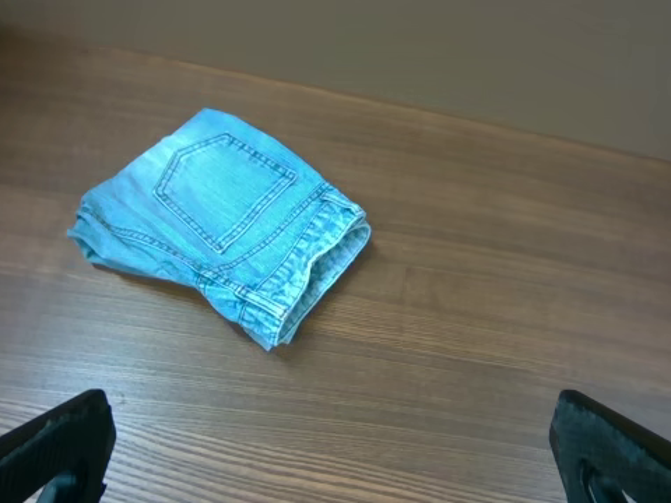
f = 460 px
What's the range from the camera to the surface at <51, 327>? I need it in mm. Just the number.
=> 444
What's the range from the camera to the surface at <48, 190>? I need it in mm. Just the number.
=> 525
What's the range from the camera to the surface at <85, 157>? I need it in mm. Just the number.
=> 556
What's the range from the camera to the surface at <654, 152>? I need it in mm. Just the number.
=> 688
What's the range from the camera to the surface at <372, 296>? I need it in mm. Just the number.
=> 509
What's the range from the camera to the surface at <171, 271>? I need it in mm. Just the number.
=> 434
